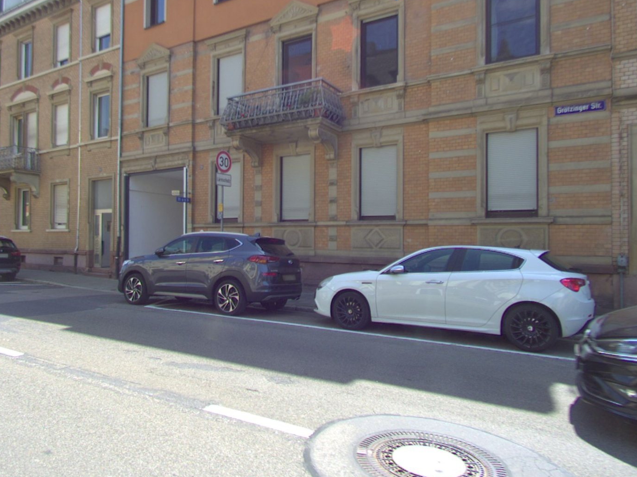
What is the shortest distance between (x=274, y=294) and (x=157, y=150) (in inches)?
335

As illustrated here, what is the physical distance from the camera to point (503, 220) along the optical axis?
10324mm

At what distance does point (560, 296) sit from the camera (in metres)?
6.54

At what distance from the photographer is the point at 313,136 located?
1252cm

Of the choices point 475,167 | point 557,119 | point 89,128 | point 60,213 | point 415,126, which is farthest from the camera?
point 60,213

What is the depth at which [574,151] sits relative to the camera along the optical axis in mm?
9780

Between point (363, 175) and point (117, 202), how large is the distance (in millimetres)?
9222

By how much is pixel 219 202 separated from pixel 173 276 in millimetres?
5008

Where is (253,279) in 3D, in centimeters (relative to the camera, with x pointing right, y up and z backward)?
(-123, -75, -867)

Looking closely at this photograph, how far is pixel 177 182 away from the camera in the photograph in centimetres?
1794

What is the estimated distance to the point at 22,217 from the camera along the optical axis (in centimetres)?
1933

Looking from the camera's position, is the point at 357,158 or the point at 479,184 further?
the point at 357,158

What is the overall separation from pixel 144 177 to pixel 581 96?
43.9 ft

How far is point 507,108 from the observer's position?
33.9 ft

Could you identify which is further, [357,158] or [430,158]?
[357,158]

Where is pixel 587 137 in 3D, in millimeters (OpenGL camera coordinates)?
(5200, 1942, -9672)

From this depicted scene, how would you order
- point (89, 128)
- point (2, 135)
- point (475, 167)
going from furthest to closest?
point (2, 135) > point (89, 128) > point (475, 167)

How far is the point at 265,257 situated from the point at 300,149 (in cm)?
480

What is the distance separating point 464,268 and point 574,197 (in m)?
4.12

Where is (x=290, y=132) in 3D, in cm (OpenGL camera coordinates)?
(-75, 277, -1225)

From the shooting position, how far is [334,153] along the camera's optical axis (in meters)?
12.0

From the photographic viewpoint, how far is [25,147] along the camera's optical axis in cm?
1895

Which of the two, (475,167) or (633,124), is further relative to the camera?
(475,167)
